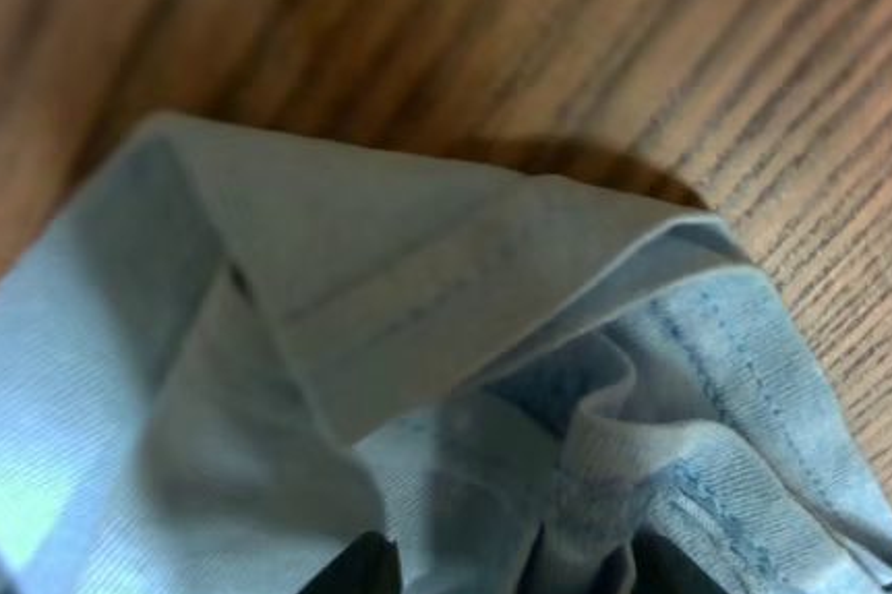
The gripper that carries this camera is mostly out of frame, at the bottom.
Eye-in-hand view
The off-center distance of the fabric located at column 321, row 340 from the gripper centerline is two centimetres to the left.
